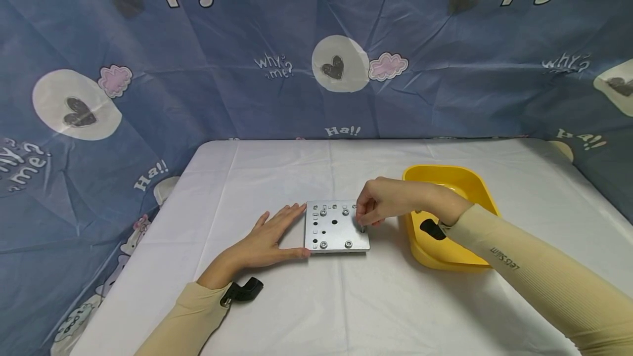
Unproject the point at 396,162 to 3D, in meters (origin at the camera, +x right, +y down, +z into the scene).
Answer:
(0.194, -0.045, 0.623)

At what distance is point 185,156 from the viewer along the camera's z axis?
67.6 centimetres

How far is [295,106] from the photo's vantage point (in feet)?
1.959

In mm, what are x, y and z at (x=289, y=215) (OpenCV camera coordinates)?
(-68, 85, 478)

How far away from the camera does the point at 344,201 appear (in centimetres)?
49.9

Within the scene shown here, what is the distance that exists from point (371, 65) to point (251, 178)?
0.398 m

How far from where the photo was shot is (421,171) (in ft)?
1.675

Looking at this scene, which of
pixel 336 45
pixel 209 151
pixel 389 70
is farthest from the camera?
pixel 209 151

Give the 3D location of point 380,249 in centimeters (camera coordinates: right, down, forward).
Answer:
(11.4, 15.6, 46.1)

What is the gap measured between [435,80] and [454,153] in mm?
228

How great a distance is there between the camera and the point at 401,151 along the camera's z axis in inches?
25.91

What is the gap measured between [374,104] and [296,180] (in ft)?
0.908

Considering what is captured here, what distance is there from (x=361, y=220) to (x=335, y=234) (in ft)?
0.191

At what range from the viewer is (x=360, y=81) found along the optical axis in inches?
19.81

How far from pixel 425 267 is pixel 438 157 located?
0.331 metres

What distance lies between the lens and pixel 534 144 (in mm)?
647

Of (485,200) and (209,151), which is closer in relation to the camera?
(485,200)

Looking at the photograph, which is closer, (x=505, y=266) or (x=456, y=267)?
(x=505, y=266)

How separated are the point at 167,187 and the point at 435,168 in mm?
672

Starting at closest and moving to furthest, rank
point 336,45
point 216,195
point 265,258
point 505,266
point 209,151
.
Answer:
point 505,266, point 265,258, point 336,45, point 216,195, point 209,151

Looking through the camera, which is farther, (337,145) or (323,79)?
(337,145)

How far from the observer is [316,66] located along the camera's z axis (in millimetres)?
497

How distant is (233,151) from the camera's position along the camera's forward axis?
2.211ft
